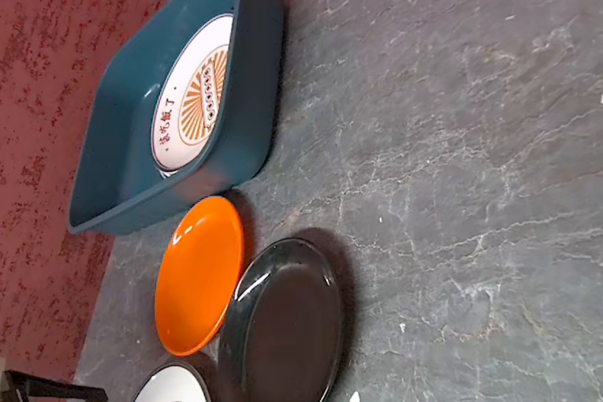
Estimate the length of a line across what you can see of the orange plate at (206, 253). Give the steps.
Actual size ≈ 15.2 cm
Edges: (168, 351), (227, 200)
Size in the image = √((227 - 168)² + (351 - 200)²) = 162 px
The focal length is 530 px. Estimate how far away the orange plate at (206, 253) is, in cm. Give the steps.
Depth = focal length × actual size / size in the image = 530 × 15.2 / 162 = 49.7 cm
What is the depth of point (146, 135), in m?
0.744
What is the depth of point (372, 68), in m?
0.454
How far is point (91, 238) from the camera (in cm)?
77.1
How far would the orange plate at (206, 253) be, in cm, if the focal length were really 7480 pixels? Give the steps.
Depth = focal length × actual size / size in the image = 7480 × 15.2 / 162 = 701.8 cm
